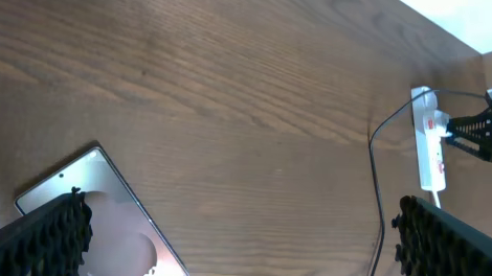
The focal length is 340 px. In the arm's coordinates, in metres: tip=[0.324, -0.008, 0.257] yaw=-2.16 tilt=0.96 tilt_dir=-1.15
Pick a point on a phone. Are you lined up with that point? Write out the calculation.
Phone: at (130, 255)
Going straight down, the gripper lands at: (65, 204)
Offset right in the image ≈ 0.060 m
Offset up in the image ≈ -0.045 m
Image right, in the arm's axes = (cos(yaw), sin(yaw)) = (cos(-2.16), sin(-2.16)) = (-0.556, -0.831)
Image up, in the arm's axes = (-sin(yaw), cos(yaw)) = (0.831, -0.556)
Move = offset right · image right + offset up · image up = 0.060 · (-0.556, -0.831) + (-0.045) · (0.831, -0.556) = (-0.071, -0.025) m
Goal = tip + move = (0.324, -0.008) + (-0.071, -0.025) = (0.253, -0.033) m
Distance to move = √((-0.071)² + (-0.025)²) = 0.075 m
Lined up (within 0.02 m)? 0.075 ≥ 0.02, so no
